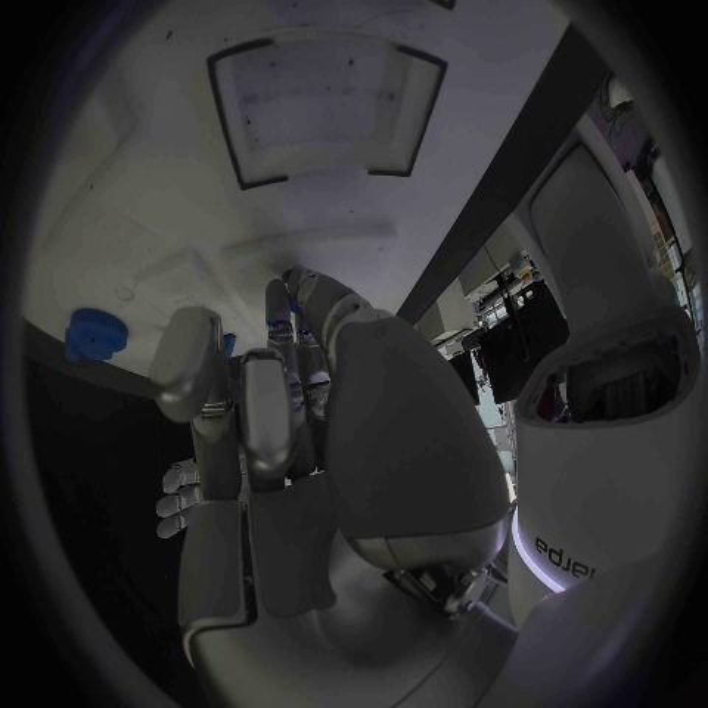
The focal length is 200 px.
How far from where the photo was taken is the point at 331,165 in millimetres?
61

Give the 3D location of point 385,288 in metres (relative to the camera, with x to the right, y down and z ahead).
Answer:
(0.037, -0.050, 0.188)

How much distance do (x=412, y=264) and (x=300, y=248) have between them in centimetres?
10.3

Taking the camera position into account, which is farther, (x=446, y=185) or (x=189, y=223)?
(x=446, y=185)

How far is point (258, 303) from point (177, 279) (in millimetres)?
65

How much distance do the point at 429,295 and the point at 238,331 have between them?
0.751 feet

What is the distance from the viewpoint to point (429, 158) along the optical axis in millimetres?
79

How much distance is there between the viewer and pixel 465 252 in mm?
170

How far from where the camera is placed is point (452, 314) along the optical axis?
1.286 meters

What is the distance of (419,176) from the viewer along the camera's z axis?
8.8cm

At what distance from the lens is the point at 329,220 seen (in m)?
0.104

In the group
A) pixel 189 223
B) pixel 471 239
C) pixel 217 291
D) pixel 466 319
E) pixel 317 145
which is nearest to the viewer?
pixel 317 145

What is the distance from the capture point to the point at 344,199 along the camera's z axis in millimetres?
94

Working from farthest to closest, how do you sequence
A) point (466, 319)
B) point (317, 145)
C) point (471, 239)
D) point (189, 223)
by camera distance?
point (466, 319), point (471, 239), point (189, 223), point (317, 145)

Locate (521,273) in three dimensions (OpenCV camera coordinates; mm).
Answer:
(732, -269, 624)

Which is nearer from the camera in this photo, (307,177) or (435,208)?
(307,177)

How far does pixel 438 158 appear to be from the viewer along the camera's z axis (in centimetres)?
7.9

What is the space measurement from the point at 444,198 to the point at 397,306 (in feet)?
0.447

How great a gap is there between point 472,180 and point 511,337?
1106 mm

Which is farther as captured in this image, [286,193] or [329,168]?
[286,193]

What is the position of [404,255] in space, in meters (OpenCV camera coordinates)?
(0.046, -0.063, 0.151)

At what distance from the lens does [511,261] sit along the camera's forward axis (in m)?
0.649

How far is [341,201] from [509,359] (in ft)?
3.871
